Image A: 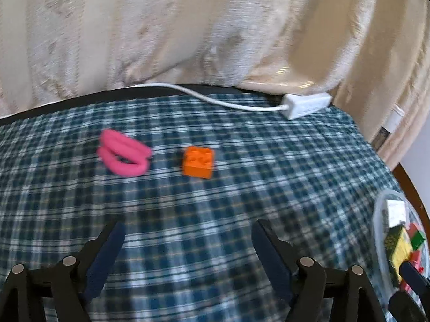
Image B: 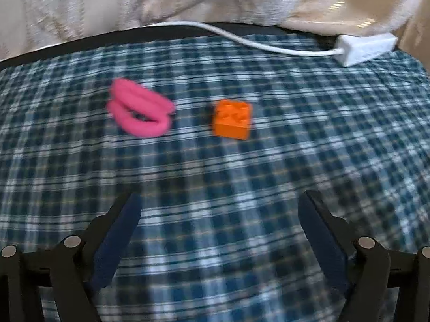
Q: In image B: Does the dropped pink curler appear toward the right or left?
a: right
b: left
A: b
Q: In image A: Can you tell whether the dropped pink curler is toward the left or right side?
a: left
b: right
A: a
